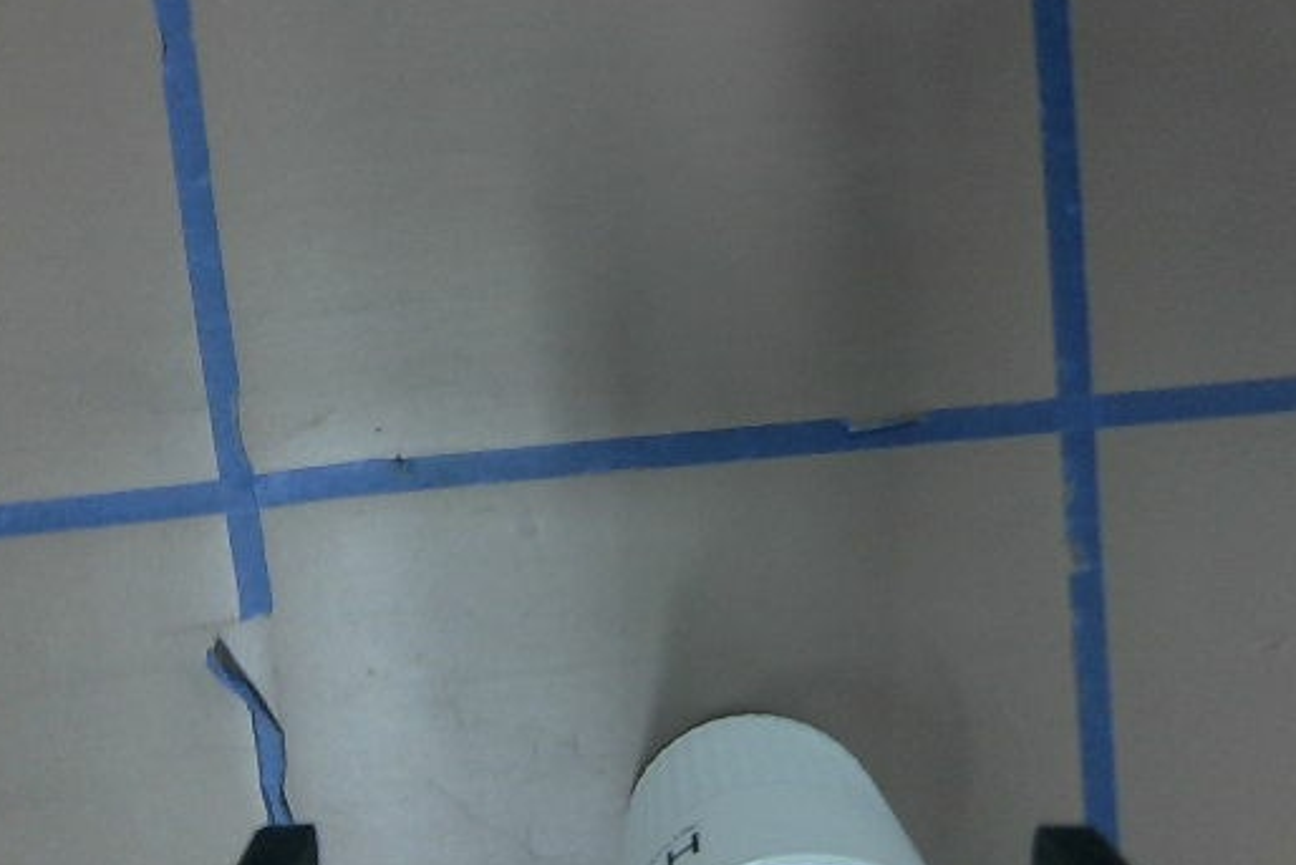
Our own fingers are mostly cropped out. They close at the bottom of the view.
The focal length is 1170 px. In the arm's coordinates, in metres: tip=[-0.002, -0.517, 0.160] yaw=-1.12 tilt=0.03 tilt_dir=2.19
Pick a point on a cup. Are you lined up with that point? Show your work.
Cup: pixel (752, 820)
Spot straight below the gripper: (641, 576)
Offset right in the picture: about 0.023 m
Offset up in the picture: about -0.039 m
Picture right, in the arm's axes = (cos(yaw), sin(yaw)) = (cos(-1.12), sin(-1.12)) = (0.436, -0.900)
Picture up, in the arm's axes = (-sin(yaw), cos(yaw)) = (0.900, 0.436)
Move = offset right * picture right + offset up * picture up = 0.023 * (0.436, -0.900) + (-0.039) * (0.900, 0.436) = (-0.025, -0.038) m
Target = tip + move = (-0.002, -0.517) + (-0.025, -0.038) = (-0.027, -0.555) m
Length of the move = sqrt((-0.025)^2 + (-0.038)^2) = 0.045 m
Lined up (within 0.02 m)? 0.045 >= 0.02, so no
